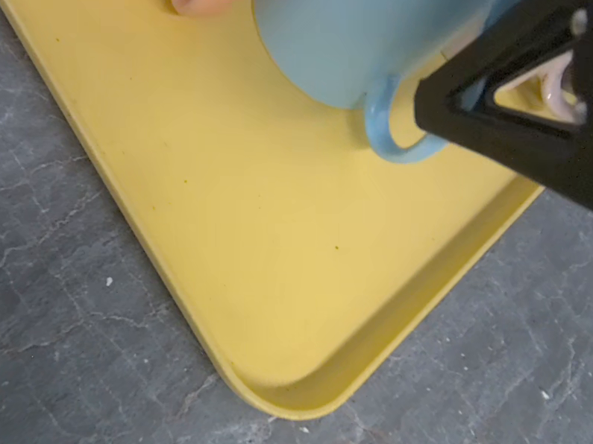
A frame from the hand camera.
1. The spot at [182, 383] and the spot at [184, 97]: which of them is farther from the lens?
The spot at [184, 97]
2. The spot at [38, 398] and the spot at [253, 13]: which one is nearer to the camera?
The spot at [38, 398]
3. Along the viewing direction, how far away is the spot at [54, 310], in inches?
5.9 inches
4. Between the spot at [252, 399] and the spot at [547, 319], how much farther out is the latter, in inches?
4.7 inches
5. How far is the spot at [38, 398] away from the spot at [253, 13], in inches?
6.9 inches
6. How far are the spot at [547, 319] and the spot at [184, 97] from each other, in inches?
8.2 inches
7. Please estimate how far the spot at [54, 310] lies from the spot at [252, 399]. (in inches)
2.8 inches
